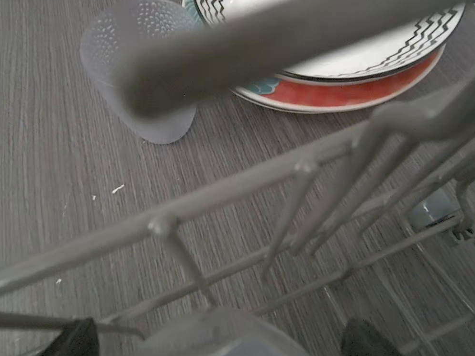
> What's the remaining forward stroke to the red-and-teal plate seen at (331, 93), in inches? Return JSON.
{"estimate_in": 5.3}
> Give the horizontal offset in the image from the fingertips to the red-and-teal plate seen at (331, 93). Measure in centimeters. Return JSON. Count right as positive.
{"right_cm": 6.4}
